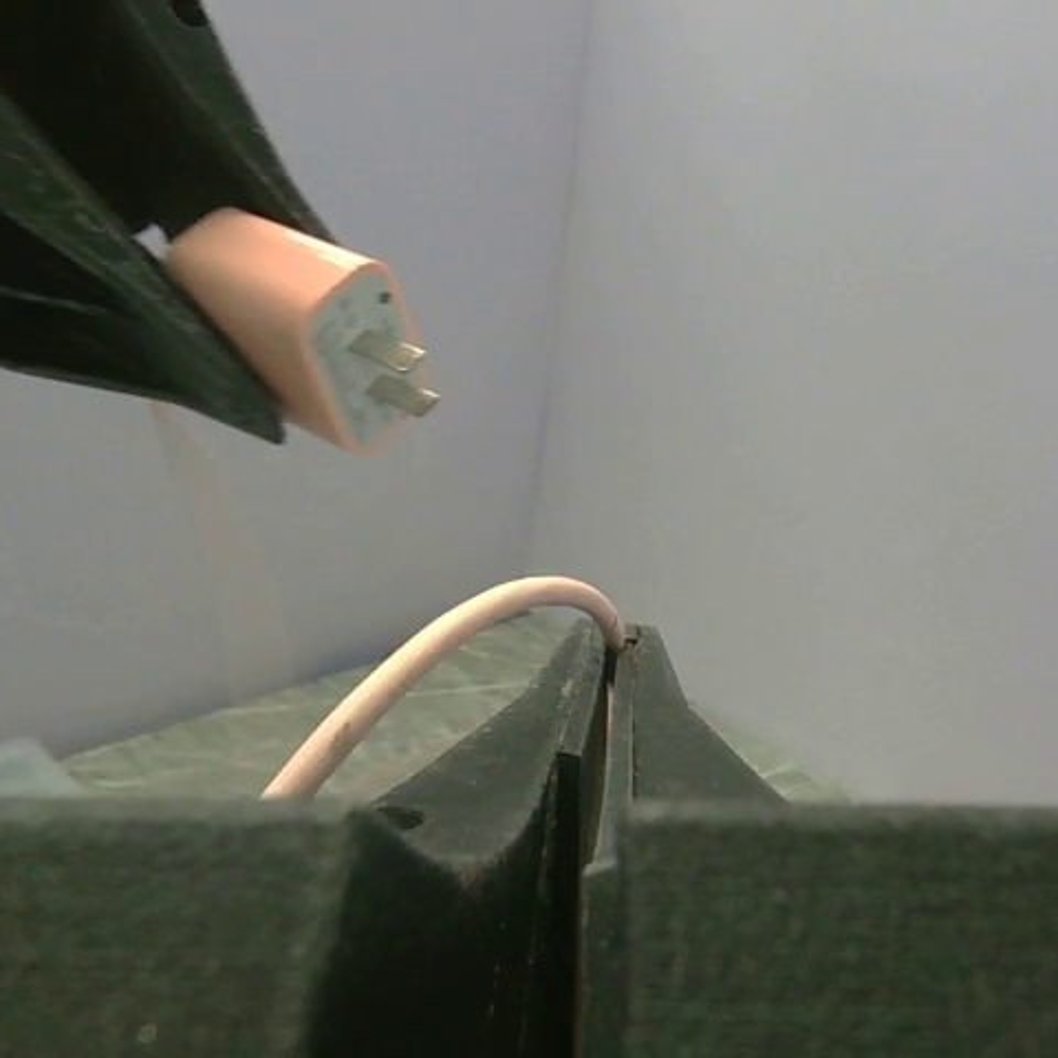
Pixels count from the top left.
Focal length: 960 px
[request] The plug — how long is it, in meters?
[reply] 0.057 m
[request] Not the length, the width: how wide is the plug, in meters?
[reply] 0.034 m
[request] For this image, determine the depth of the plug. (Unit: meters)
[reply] 0.185 m
